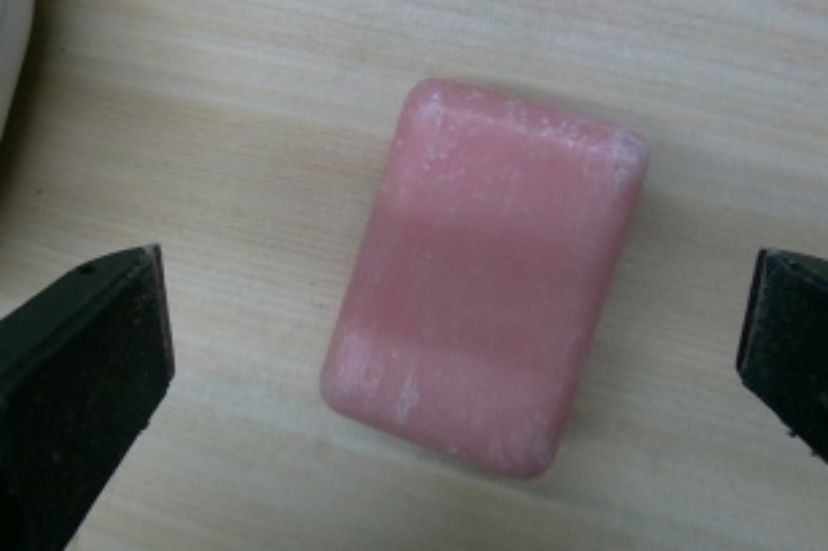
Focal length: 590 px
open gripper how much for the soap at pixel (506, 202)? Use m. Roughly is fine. roughly 0.05 metres
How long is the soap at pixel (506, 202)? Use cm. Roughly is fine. Looks like 7 centimetres.
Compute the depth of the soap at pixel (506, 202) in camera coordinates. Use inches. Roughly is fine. 5 inches.
